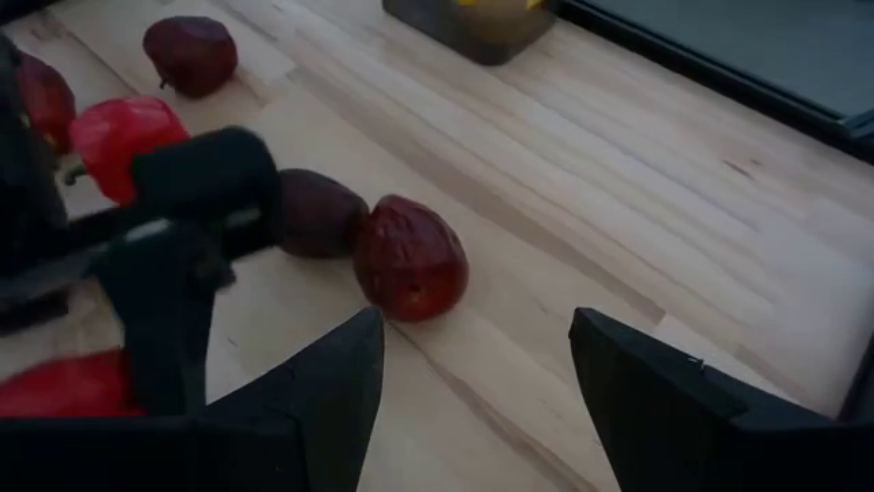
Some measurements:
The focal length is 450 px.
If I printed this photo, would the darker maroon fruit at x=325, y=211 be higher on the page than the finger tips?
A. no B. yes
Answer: B. yes
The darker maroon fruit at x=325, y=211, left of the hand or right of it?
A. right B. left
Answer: B. left
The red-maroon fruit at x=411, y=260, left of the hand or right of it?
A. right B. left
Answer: B. left
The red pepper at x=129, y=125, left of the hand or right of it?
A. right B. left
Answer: B. left
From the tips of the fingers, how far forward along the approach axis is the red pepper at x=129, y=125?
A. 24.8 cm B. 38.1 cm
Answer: A. 24.8 cm
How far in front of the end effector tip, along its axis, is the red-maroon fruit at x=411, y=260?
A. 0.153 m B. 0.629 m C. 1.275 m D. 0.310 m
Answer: A. 0.153 m
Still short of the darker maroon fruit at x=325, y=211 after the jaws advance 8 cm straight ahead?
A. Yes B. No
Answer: A. Yes
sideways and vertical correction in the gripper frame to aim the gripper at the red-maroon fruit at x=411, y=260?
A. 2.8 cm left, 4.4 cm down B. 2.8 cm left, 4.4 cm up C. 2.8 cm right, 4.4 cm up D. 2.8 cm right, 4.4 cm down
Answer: A. 2.8 cm left, 4.4 cm down
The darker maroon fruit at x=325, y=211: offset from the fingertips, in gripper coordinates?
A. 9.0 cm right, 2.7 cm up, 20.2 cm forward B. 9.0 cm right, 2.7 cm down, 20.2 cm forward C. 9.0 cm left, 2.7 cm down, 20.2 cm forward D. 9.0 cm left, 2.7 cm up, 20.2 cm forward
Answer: C. 9.0 cm left, 2.7 cm down, 20.2 cm forward
